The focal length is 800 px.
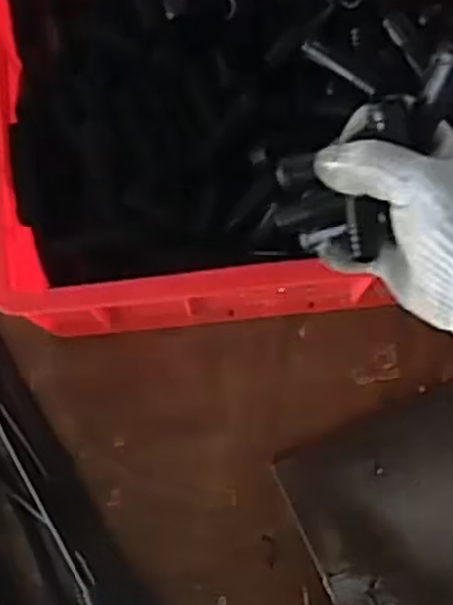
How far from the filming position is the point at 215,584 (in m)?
0.65

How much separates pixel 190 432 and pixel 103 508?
0.319 feet

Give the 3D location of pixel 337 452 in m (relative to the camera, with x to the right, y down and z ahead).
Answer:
(0.092, 0.125, 0.649)

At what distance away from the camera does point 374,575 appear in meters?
0.64

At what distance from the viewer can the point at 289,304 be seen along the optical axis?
0.68m

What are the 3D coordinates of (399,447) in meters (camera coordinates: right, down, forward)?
(0.142, 0.120, 0.645)

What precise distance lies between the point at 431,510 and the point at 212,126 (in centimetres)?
35.1

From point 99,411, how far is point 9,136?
231 mm

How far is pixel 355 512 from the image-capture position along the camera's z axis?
0.64m

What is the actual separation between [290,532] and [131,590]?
14.3 cm

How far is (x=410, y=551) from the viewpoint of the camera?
25.09 inches

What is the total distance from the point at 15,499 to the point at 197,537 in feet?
0.52

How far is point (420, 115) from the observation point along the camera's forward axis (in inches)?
18.85

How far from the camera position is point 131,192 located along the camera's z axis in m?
0.60

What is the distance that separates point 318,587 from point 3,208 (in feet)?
1.29

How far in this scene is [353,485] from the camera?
0.65m

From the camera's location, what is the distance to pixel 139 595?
63.9 cm

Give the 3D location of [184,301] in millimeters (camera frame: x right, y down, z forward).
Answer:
(-36, 2, 671)
